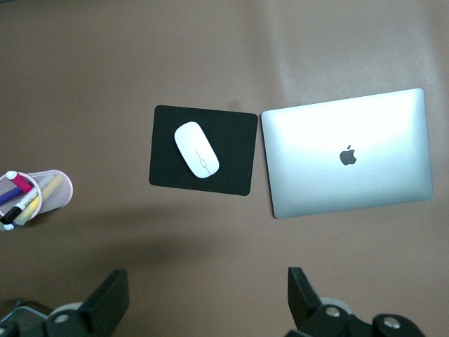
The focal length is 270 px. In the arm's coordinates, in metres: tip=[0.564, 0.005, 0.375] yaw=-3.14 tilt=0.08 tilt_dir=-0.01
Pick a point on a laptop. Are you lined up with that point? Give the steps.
Laptop: pixel (351, 154)
Where the gripper would land: (237, 186)
Gap right in the picture ≈ 0.218 m
Gap up in the picture ≈ 0.060 m
Picture right, in the arm's axes = (cos(yaw), sin(yaw)) = (cos(-3.14), sin(-3.14)) = (-1.000, -0.002)
Picture up, in the arm's axes = (-sin(yaw), cos(yaw)) = (0.002, -1.000)
Move = gap right × picture right + gap up × picture up = 0.218 × (-1.000, -0.002) + 0.060 × (0.002, -1.000) = (-0.218, -0.060) m
New position = tip + move = (0.564, 0.005) + (-0.218, -0.060) = (0.346, -0.055) m
Distance to move = √((-0.218)² + (-0.060)²) = 0.226 m
Lined up (within 0.02 m)? 0.226 ≥ 0.02, so no
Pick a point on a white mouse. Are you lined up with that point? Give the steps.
White mouse: pixel (195, 149)
Where the gripper would land: (237, 186)
Gap right in the picture ≈ -0.078 m
Gap up in the picture ≈ 0.074 m
Picture right, in the arm's axes = (cos(yaw), sin(yaw)) = (cos(-3.14), sin(-3.14)) = (-1.000, -0.002)
Picture up, in the arm's axes = (-sin(yaw), cos(yaw)) = (0.002, -1.000)
Move = gap right × picture right + gap up × picture up = -0.078 × (-1.000, -0.002) + 0.074 × (0.002, -1.000) = (0.078, -0.074) m
New position = tip + move = (0.564, 0.005) + (0.078, -0.074) = (0.642, -0.069) m
Distance to move = √(0.078² + (-0.074)²) = 0.108 m
Lined up (within 0.02 m)? 0.108 ≥ 0.02, so no
